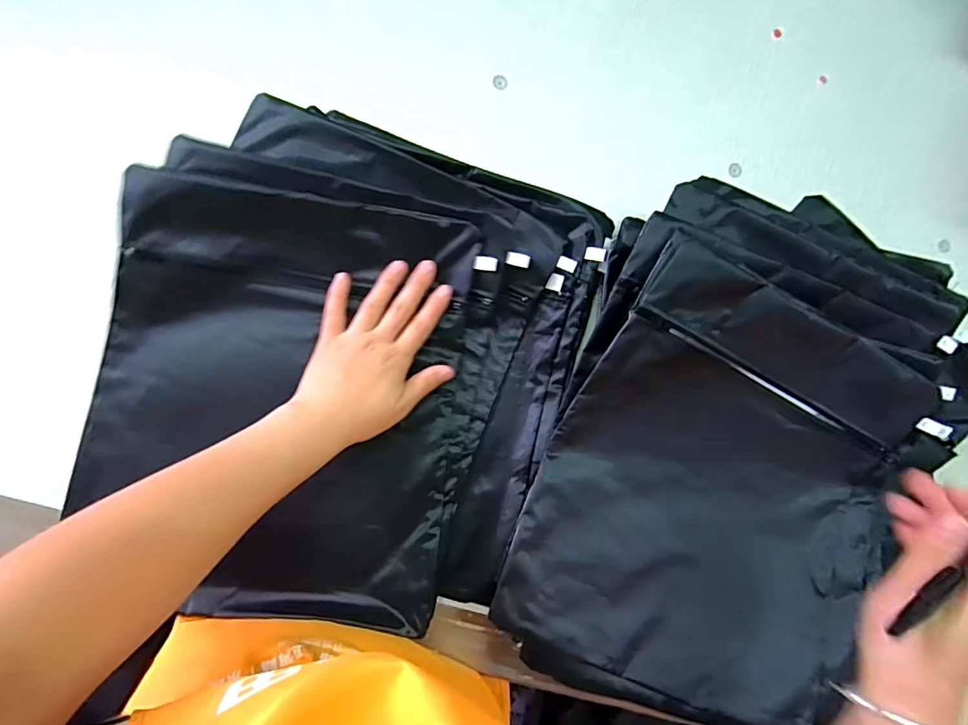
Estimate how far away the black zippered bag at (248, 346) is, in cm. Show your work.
Edge pixels: (310, 194), (239, 613)
Real size ≈ 33.7 cm
Size in the image = sqrt((310 - 239)^2 + (613 - 194)^2) = 425 px
Focal length ≈ 490 px
Depth = focal length * real size / size in the image = 490 * 33.7 / 425 = 38.9 cm
